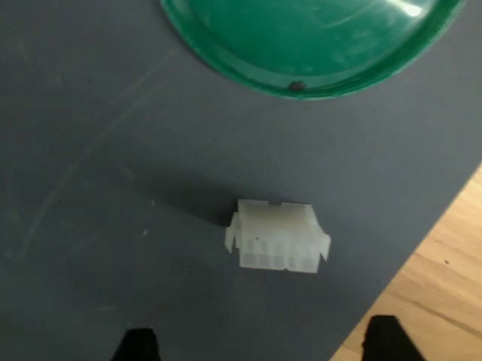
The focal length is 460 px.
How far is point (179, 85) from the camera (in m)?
0.133
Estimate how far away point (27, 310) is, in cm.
15.9
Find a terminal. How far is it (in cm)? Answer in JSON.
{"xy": [276, 237], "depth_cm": 12.7}
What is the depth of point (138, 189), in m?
0.144
